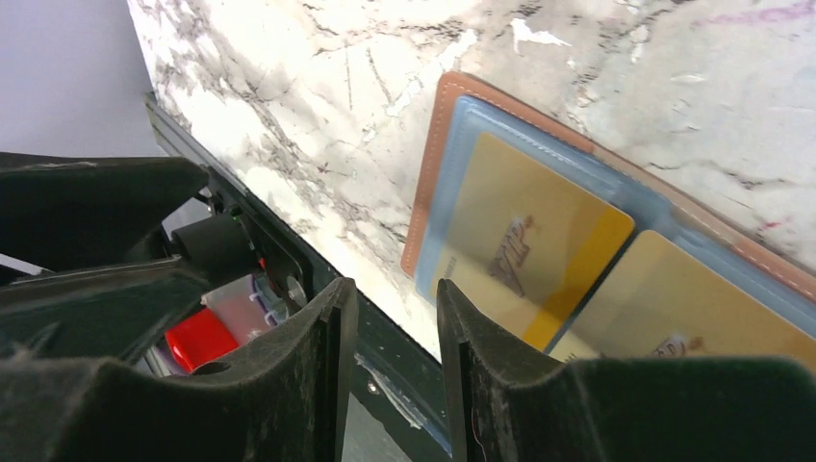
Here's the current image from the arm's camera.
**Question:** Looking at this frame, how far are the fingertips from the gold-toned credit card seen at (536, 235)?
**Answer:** From the fingertips, the distance to the gold-toned credit card seen at (536, 235) comes to 5.1cm.

